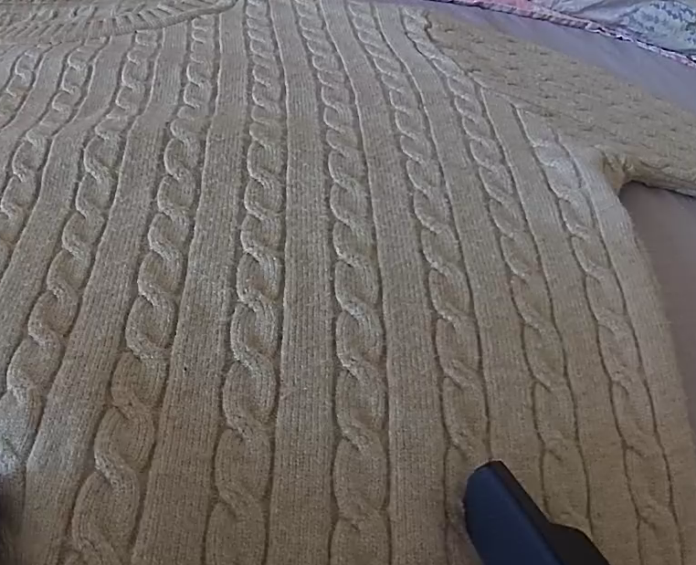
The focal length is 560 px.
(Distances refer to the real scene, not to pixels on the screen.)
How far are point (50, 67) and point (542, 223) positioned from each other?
223mm

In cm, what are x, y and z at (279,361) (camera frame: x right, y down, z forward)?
(-1.5, 1.8, 12.4)

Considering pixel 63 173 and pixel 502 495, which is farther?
pixel 63 173

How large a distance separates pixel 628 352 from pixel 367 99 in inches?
5.36

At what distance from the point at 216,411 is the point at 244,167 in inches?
3.53

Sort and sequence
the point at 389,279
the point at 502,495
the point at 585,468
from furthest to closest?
the point at 389,279 → the point at 585,468 → the point at 502,495

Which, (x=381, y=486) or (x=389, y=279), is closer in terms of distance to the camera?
(x=381, y=486)

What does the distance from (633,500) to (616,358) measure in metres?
0.040

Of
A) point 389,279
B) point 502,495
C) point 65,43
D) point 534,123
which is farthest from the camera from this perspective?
point 65,43

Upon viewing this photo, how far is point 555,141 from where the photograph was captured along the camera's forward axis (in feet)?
0.680

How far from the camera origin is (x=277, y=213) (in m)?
0.160

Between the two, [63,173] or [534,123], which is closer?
[63,173]

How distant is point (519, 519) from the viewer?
0.086 meters

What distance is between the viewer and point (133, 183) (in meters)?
0.164

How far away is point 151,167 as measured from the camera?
17.0 cm

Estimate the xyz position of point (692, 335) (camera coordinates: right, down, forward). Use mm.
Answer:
(115, 15, 159)

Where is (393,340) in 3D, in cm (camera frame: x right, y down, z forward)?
(1.1, 1.3, 13.3)

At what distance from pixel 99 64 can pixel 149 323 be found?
0.167 meters

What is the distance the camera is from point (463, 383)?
0.126 meters

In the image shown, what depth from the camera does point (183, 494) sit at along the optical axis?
9.9 centimetres

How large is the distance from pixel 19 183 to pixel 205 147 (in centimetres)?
6.4

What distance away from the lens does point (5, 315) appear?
121mm

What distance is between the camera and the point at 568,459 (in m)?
0.115
